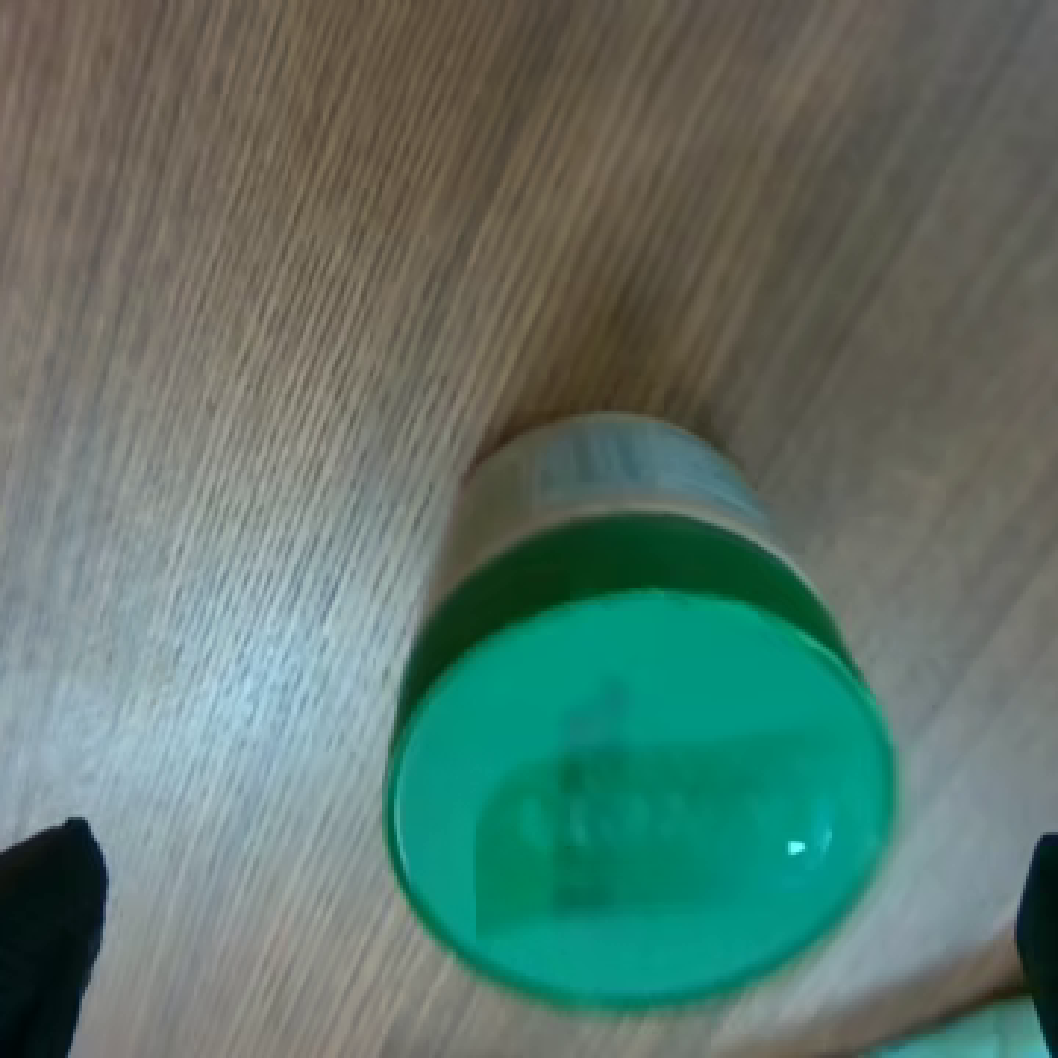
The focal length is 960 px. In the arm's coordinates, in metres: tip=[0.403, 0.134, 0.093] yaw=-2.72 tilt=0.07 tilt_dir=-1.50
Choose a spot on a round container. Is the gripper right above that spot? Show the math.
Round container: at (645, 765)
Where the gripper would land: (556, 736)
Offset right in the picture ≈ 0.011 m
Offset up in the picture ≈ -0.004 m
Picture right, in the arm's axes = (cos(yaw), sin(yaw)) = (cos(-2.72), sin(-2.72)) = (-0.912, -0.409)
Picture up, in the arm's axes = (-sin(yaw), cos(yaw)) = (0.409, -0.912)
Move = offset right * picture right + offset up * picture up = 0.011 * (-0.912, -0.409) + (-0.004) * (0.409, -0.912) = (-0.012, -0.001) m
Goal = tip + move = (0.403, 0.134) + (-0.012, -0.001) = (0.391, 0.133) m
Distance to move = sqrt((-0.012)^2 + (-0.001)^2) = 0.012 m
Lined up (within 0.02 m)? 0.012 < 0.02, so yes
